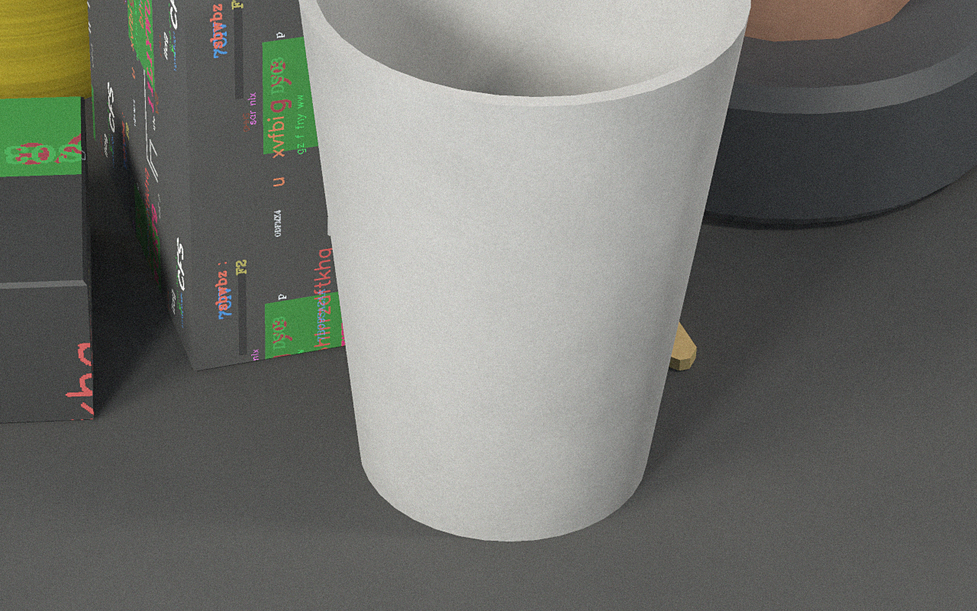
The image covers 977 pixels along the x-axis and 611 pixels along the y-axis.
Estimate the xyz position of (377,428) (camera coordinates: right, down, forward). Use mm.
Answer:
(-21, 23, 614)

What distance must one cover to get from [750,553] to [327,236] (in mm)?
107

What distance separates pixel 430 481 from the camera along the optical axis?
0.61m

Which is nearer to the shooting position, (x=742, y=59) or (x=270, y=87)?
(x=270, y=87)

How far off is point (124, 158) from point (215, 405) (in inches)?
2.84

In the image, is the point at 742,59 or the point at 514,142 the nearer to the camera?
the point at 514,142

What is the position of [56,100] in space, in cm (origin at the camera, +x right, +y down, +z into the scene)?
(-9.0, -4.3, 67.5)

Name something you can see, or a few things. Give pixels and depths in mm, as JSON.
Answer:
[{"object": "cup", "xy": [514, 239], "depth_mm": 565}]

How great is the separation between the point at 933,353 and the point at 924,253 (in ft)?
0.12

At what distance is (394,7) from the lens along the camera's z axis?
61.1 cm

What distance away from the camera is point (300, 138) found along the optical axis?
632 mm

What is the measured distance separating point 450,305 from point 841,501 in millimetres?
99

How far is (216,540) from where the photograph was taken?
0.61 m

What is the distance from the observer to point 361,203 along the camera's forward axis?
1.892 ft

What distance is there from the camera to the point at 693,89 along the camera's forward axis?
55.9 cm

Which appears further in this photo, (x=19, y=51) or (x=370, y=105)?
(x=19, y=51)

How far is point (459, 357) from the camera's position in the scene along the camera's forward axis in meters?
0.59

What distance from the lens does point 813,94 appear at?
687 millimetres
